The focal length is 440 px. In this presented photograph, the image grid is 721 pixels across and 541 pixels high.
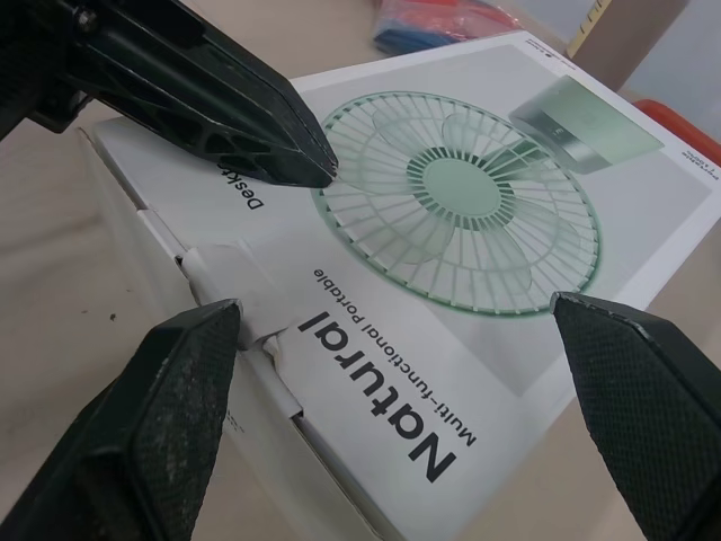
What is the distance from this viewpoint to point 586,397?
0.09m

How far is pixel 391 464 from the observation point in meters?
0.09

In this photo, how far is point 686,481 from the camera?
0.202ft

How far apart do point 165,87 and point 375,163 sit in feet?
0.23

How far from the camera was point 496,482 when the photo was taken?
0.318 ft

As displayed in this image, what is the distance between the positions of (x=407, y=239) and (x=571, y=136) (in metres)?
0.11

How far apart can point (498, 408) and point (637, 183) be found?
0.449 feet

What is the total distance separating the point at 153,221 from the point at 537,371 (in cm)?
11.0

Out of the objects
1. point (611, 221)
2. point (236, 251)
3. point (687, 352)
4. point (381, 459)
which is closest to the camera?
point (687, 352)

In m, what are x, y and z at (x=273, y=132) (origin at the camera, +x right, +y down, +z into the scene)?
(-0.025, -0.039, 0.124)

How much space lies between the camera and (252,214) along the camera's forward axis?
0.417 feet

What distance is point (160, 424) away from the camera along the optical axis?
62 mm

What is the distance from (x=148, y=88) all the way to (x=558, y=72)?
212mm

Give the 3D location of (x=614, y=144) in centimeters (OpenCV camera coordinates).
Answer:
(11.7, -5.9, 20.3)

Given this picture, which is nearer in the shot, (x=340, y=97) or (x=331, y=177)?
(x=331, y=177)

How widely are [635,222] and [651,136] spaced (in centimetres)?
7.8

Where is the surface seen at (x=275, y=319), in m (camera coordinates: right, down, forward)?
(-0.021, 0.011, 0.108)

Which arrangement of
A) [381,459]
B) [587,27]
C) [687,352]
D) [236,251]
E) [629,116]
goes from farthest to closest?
[587,27] > [629,116] > [236,251] > [381,459] > [687,352]

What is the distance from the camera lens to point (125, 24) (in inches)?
4.15

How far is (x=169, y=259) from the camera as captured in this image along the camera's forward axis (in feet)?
0.38

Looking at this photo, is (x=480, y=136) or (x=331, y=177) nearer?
(x=331, y=177)

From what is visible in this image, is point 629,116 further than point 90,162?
Yes

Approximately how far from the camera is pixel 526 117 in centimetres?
19.6
